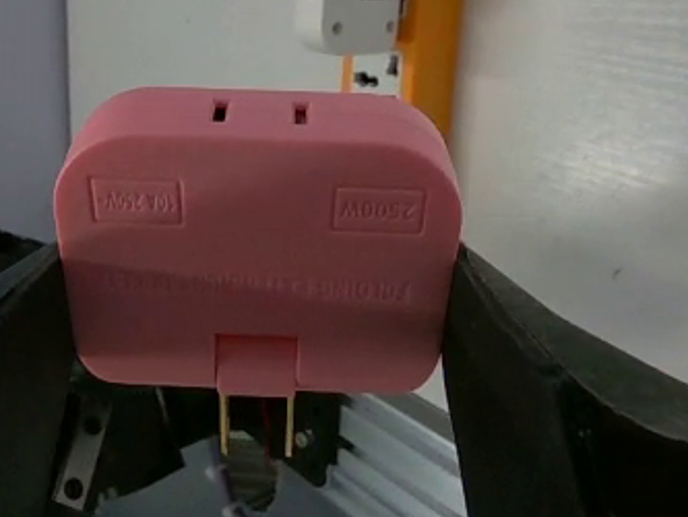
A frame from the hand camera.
Operator: Depth to the spot at [127, 317], please. [cm]
Robot: about 13.7 cm
Operator: When you look at this photo, can you tell me which of the two, the spot at [358, 89] or the spot at [3, 507], is positioned farther away from the camera that took it?
Robot: the spot at [358, 89]
Operator: Which is more close to camera, the spot at [108, 218] or the spot at [288, 13]?
Robot: the spot at [108, 218]
